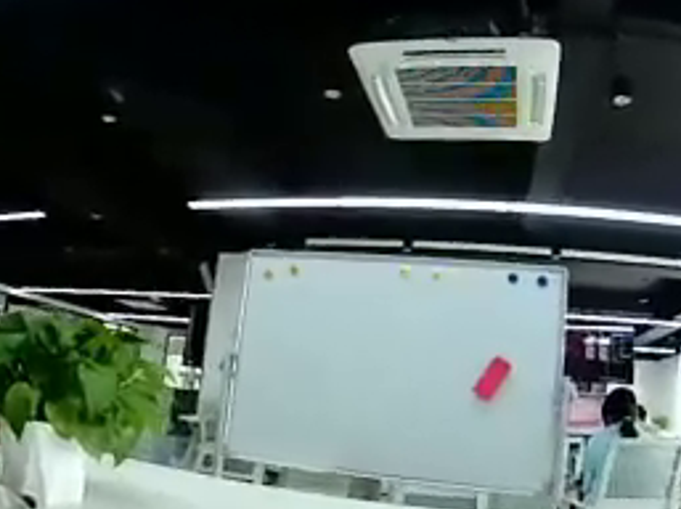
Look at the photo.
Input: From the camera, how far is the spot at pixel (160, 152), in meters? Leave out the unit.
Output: 3.97
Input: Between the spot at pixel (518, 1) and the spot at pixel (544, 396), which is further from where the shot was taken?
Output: spot at pixel (518, 1)
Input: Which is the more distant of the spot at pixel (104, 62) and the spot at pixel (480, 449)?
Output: spot at pixel (104, 62)
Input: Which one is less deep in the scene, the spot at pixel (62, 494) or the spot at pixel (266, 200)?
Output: spot at pixel (62, 494)
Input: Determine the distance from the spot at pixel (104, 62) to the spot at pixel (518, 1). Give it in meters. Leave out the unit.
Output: 2.29
